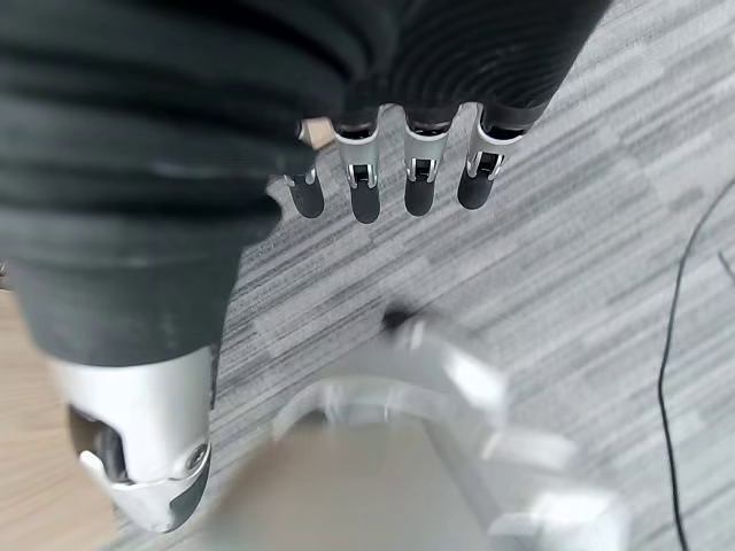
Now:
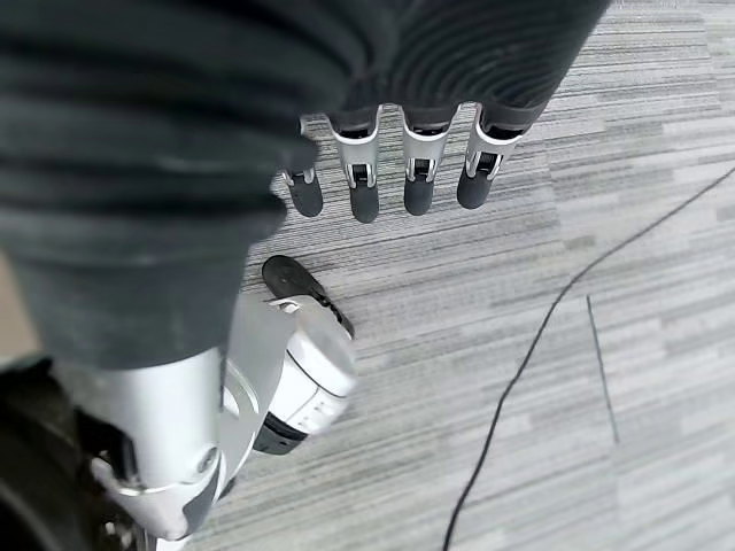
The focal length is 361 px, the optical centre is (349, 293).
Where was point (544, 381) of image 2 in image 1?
[702, 367]
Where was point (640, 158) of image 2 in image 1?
[719, 84]
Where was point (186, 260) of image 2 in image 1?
on the gripper
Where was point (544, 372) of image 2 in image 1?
[699, 356]
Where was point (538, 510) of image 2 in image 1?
out of view
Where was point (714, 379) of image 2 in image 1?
out of view
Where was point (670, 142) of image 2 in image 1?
out of view
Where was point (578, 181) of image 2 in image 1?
[657, 136]
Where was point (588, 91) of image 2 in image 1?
[630, 39]
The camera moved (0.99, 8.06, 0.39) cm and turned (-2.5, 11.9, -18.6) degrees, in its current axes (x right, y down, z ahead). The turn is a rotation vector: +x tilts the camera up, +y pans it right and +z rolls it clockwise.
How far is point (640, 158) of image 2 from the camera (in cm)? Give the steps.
Same point in image 1: (719, 84)
Lens distortion: too large to triangulate
Depth ≈ 72.1 cm
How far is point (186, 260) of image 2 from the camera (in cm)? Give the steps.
Same point in image 1: it moves with the camera, so can't triangulate
Depth ≈ 5.8 cm
